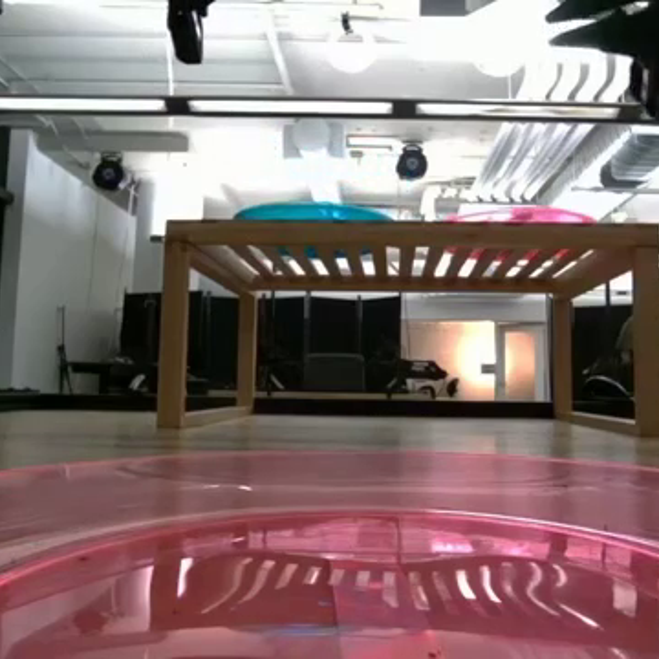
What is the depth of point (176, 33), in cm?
46.1
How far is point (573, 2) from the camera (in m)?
0.439
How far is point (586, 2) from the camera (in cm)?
43.0
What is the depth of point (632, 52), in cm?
44.8
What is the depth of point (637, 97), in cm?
51.1
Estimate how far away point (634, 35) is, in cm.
43.9
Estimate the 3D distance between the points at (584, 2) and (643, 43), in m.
0.054
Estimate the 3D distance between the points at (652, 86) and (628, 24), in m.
0.065
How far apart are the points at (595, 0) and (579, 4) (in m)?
0.012
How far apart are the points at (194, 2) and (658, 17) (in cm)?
34.9
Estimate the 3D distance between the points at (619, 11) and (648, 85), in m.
0.064
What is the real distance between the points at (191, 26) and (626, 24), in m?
0.331
